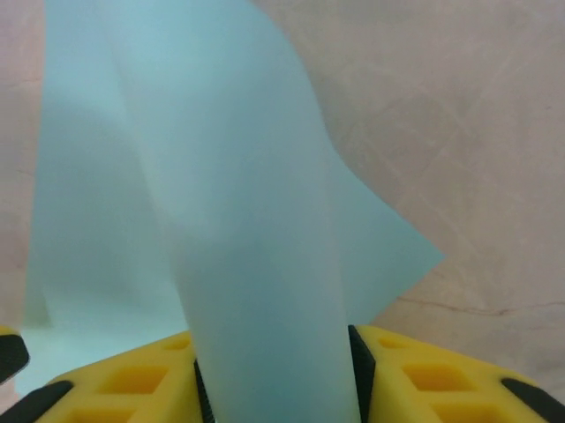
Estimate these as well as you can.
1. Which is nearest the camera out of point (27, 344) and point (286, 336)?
point (286, 336)
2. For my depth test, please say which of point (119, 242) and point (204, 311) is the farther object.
point (119, 242)
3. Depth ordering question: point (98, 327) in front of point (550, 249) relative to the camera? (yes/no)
No
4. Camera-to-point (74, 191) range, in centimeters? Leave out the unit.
12.8
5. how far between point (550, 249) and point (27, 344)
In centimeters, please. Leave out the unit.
19.8
